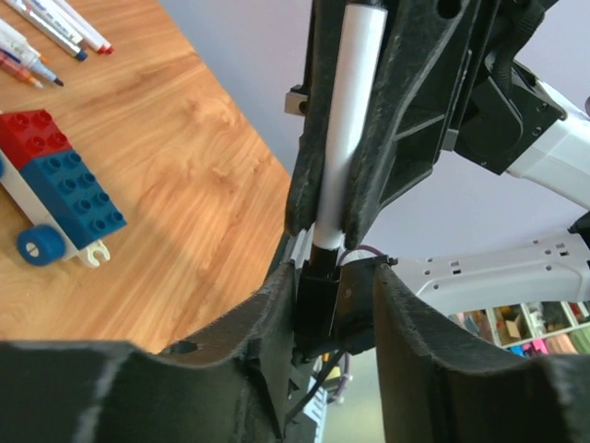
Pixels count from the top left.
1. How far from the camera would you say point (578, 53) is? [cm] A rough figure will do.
51 cm
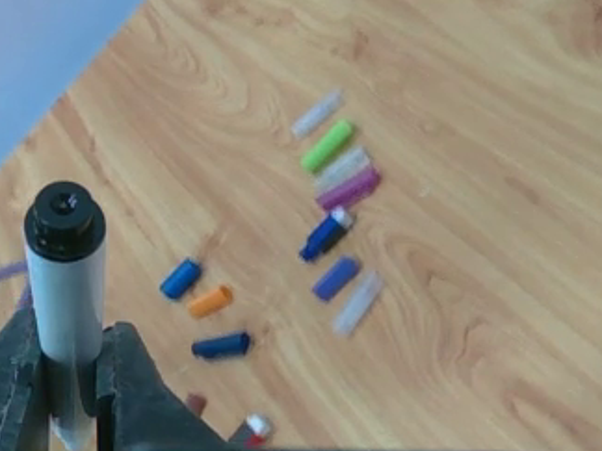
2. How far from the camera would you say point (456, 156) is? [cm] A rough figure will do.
51 cm
